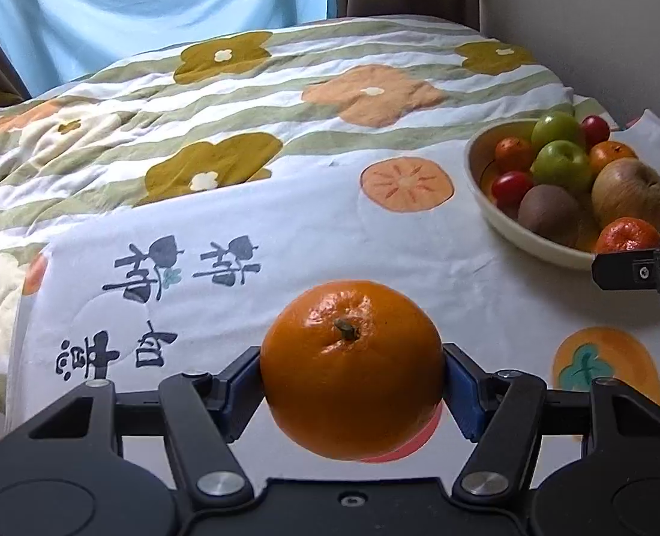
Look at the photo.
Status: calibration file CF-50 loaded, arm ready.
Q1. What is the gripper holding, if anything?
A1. It is holding an orange citrus fruit between its two fingers.

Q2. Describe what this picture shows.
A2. A black gripper is in front of a white printed cloth, with a bowl of assorted fruit on the right and a striped, flowered bed cover behind.

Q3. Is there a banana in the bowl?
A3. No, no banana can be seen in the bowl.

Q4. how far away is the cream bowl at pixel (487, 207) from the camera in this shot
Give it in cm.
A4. 31.7cm.

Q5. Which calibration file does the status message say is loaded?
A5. CF-50

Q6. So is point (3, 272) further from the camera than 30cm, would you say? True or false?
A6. True.

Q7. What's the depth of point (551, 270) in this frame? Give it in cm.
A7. 31.3cm.

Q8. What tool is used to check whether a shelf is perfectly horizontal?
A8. A spirit level

